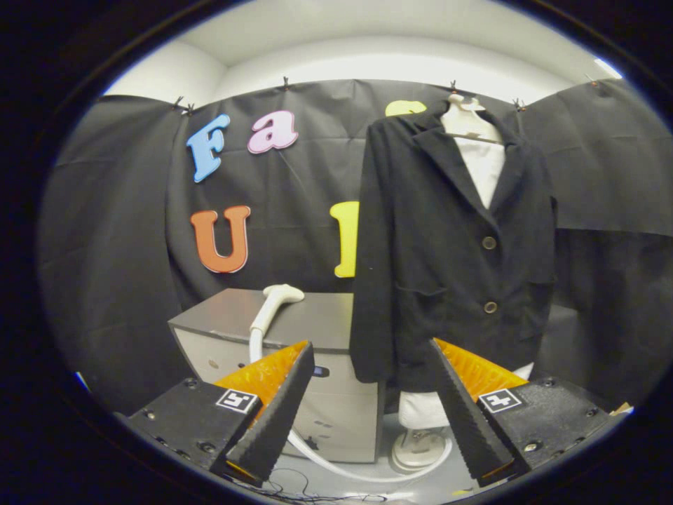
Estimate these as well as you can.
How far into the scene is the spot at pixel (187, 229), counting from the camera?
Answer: Approximately 81.9 centimetres.
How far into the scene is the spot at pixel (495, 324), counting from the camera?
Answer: Approximately 31.3 centimetres.
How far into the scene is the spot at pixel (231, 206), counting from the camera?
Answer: Approximately 80.0 centimetres.
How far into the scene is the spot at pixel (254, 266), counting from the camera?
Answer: Approximately 83.8 centimetres.
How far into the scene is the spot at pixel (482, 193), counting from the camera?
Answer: Approximately 32.3 centimetres.
